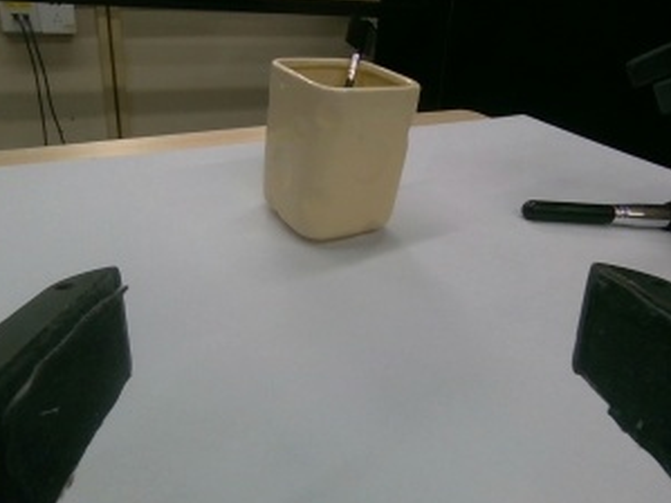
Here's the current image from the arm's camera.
Let me know the depth of the loose brush at (613,214).
A: 89.1 centimetres
B: 61.9 centimetres
C: 128.3 centimetres
D: 43.0 centimetres
Answer: D: 43.0 centimetres
how far is it the loose brush at (613,214) to the spot at (75,441)
A: 31.2 centimetres
B: 45.7 centimetres
C: 66.8 centimetres
Answer: B: 45.7 centimetres
camera to the spot at (357,144) distance pls
A: 121.7 centimetres
B: 30.8 centimetres
C: 15.5 centimetres
D: 61.3 centimetres
Answer: B: 30.8 centimetres
So how far away from us is the cup at (339,147) in this picture?
A: 47.9 centimetres
B: 30.3 centimetres
Answer: B: 30.3 centimetres
